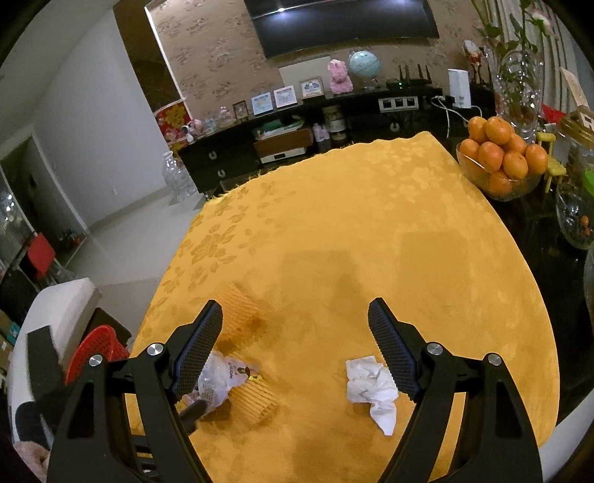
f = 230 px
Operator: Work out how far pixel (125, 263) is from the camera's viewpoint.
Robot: 54.0 inches
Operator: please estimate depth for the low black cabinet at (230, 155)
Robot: 53.5 inches
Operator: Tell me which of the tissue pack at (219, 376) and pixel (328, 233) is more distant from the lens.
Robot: pixel (328, 233)
